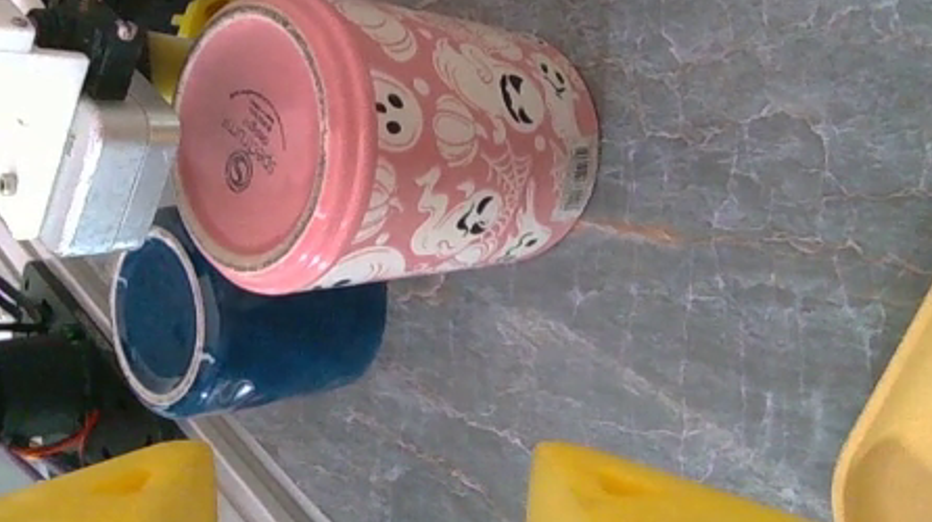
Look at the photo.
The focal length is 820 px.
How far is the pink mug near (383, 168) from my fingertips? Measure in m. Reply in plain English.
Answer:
I'd put it at 0.117 m.
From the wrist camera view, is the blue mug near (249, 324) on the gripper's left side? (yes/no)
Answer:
yes
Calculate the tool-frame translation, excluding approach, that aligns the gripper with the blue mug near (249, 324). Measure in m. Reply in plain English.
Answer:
Move the gripper 0.046 m left and 0.110 m down.
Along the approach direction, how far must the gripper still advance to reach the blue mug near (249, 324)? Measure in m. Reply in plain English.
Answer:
0.178 m.
